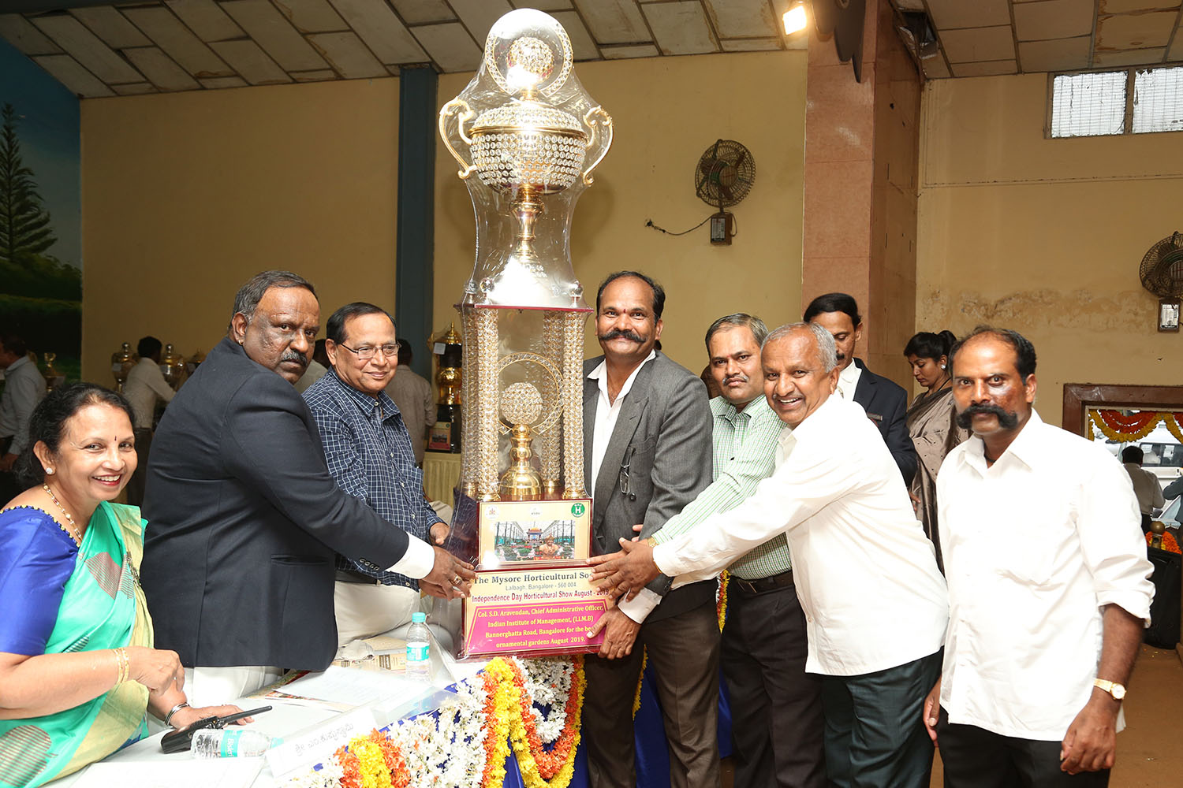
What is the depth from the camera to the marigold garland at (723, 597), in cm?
353.7
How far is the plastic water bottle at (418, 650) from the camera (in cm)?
218.0
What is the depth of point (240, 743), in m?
1.69
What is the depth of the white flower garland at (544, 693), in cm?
246.7
